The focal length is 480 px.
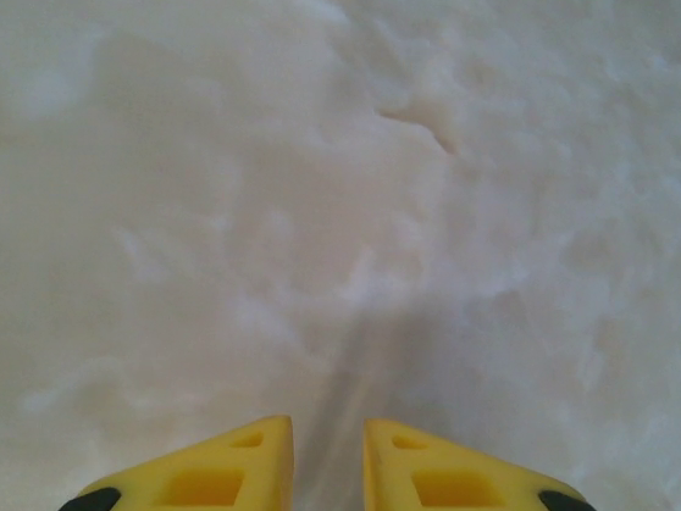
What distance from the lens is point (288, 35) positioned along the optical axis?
5.03 inches

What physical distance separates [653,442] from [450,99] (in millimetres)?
156

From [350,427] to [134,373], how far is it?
0.059 meters

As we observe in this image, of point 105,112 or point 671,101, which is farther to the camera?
point 671,101

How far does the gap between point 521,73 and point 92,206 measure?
0.463 feet

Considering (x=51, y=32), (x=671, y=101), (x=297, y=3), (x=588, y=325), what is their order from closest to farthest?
(x=51, y=32) < (x=297, y=3) < (x=588, y=325) < (x=671, y=101)

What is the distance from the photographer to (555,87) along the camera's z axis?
173 mm

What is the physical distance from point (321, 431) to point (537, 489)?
71 mm

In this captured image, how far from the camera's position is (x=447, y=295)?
14.7 centimetres

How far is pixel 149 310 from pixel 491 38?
0.136m

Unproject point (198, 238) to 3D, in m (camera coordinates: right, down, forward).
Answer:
(-0.034, -0.004, 0.115)

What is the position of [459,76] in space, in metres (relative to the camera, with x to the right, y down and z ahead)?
(0.037, -0.056, 0.153)

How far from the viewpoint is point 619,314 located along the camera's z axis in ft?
0.602

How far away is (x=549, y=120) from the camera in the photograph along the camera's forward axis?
171mm

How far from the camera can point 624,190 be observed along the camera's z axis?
188 mm

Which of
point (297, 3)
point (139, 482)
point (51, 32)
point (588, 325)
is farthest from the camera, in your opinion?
point (588, 325)

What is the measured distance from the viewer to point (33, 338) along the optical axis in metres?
0.098

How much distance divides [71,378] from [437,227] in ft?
0.344

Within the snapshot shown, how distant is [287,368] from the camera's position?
0.123 meters

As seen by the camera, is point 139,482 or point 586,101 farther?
point 586,101

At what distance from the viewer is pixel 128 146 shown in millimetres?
109

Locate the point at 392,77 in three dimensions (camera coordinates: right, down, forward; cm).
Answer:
(1.5, -5.2, 14.2)

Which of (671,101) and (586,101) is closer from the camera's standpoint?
(586,101)
